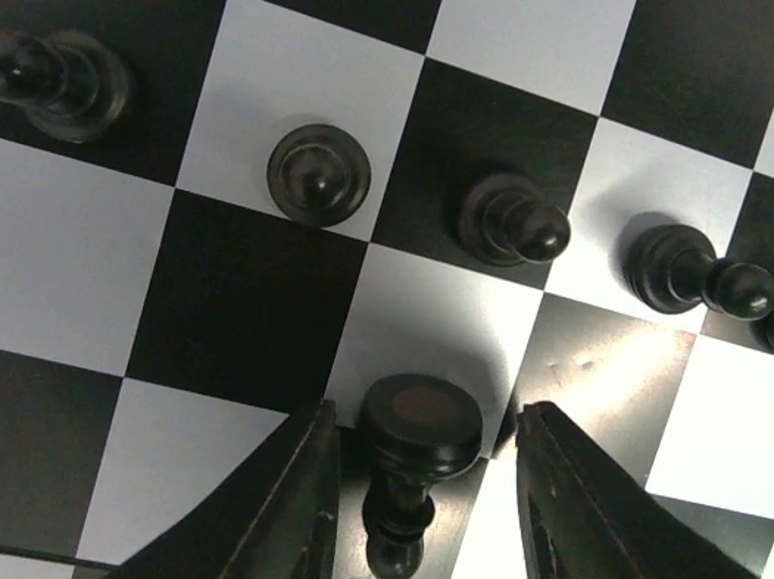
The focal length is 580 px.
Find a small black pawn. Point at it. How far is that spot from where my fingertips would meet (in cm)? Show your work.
Where the fingertips would meet: at (428, 438), depth ≈ 9.5 cm
Small black pawn: at (676, 271), depth ≈ 9.3 cm
Ahead = object depth - fingertip depth = 9.3 - 9.5 = -0.2 cm
Right of the fingertips ≈ 4.0 cm
Down from the fingertips ≈ -2.8 cm
Straight-line distance = sqrt(ahead^2 + right^2 + down^2) = sqrt((-0.2)^2 + 4.0^2 + (-2.8)^2) = 4.9 cm
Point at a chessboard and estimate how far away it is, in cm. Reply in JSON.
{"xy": [629, 41], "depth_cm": 9.8}
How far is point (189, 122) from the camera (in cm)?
8.8
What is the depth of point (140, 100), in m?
0.087
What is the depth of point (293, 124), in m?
0.091
